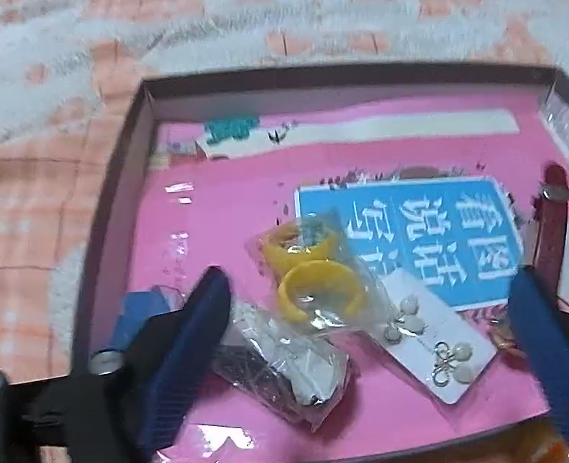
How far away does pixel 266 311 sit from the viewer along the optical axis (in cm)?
18.9

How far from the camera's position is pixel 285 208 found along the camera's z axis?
248 mm

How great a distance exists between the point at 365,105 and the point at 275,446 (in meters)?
0.22

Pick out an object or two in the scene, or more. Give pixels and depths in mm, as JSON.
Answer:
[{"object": "earring card", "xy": [434, 346], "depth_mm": 187}, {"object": "shallow box", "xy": [108, 209], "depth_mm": 221}, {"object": "blue card", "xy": [420, 238], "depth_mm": 231}, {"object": "dark red strap watch", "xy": [550, 223], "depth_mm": 178}]

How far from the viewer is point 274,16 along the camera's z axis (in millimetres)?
389

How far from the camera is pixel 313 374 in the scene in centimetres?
16.7

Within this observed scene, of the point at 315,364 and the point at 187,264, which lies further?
the point at 187,264

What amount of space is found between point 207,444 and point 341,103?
0.23 meters

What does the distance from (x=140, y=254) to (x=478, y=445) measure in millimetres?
194

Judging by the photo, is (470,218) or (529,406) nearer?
(529,406)

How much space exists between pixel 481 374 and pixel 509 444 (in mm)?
38

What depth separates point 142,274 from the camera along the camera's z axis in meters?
0.23

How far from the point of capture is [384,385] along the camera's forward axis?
19.0 cm

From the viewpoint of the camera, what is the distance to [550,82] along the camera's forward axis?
27.8 centimetres

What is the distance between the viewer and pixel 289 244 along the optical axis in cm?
21.5

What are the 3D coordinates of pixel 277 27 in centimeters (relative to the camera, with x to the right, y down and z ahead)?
(-1.1, -18.2, 37.4)

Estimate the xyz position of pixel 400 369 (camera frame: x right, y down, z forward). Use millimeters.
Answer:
(50, 64, 192)

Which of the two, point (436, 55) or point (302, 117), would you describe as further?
point (436, 55)
